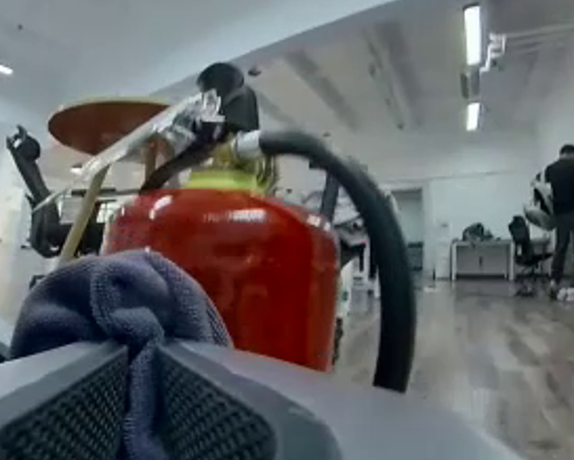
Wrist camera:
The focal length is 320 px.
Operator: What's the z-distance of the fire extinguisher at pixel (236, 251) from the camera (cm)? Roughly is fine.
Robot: 12 centimeters
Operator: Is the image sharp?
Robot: No, it looks rather soft and blurry, especially in the background.
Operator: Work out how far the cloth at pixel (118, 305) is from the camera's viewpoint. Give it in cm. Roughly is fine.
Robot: 9 centimeters
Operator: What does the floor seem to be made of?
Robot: It seems to be made of wood or wood-look planks.
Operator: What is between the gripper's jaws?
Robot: A bluish-purple cloth
